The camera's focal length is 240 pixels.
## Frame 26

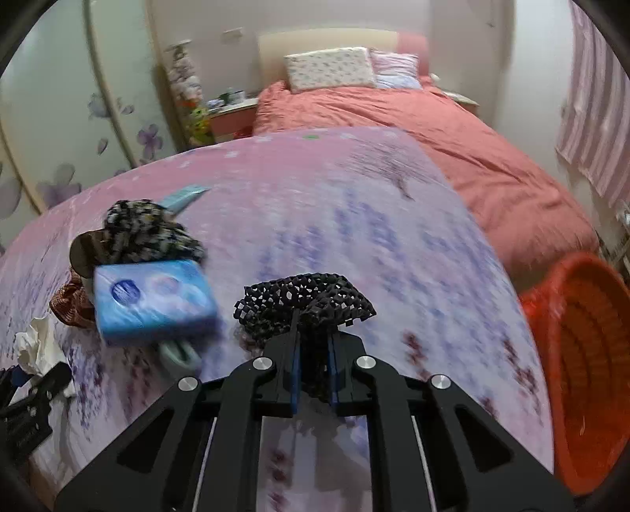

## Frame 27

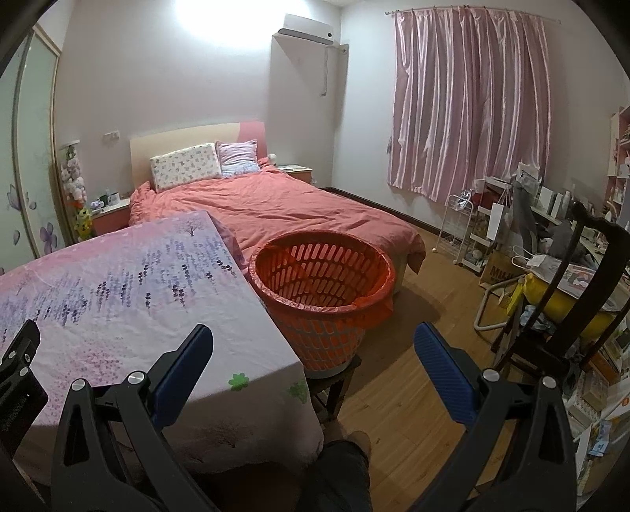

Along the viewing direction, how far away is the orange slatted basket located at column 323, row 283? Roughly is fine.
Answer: Around 62 cm.
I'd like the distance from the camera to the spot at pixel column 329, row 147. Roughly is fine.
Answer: Around 310 cm.
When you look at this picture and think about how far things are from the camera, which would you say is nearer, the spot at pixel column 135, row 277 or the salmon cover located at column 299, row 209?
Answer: The spot at pixel column 135, row 277.
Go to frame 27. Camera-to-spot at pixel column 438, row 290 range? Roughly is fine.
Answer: Around 153 cm.
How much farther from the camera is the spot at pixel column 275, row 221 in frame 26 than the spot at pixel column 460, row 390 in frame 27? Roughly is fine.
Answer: 14 cm.
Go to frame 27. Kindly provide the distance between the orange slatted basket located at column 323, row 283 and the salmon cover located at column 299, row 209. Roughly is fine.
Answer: Around 88 cm.
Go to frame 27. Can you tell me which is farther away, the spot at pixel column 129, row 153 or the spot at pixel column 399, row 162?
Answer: The spot at pixel column 399, row 162.
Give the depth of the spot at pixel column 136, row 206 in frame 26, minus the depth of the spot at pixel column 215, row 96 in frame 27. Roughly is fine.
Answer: -183 cm.
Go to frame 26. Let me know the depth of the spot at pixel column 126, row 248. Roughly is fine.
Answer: Around 12 cm.
